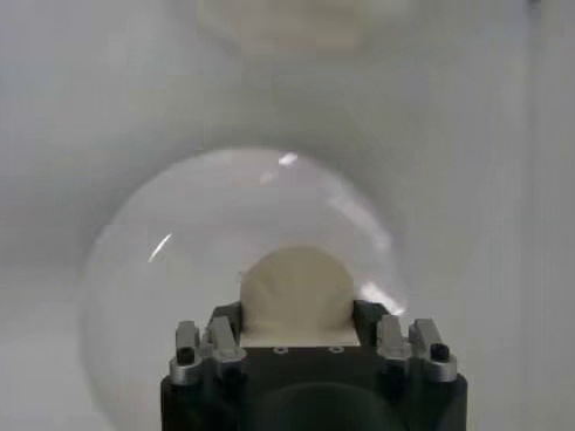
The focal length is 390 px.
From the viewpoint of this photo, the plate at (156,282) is 35.7cm away.
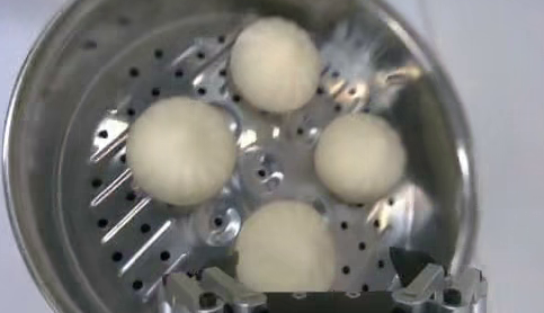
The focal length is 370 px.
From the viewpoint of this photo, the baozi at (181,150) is 24.0cm away.
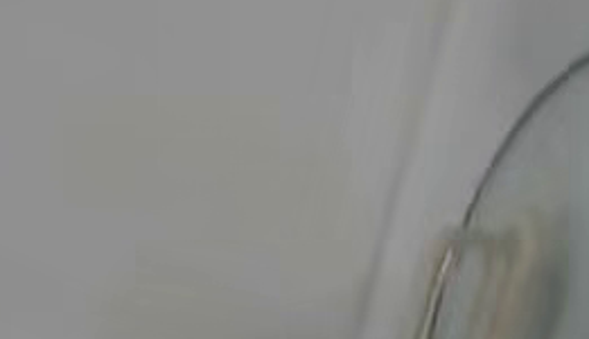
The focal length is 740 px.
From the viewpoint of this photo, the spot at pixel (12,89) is 64.3cm away.
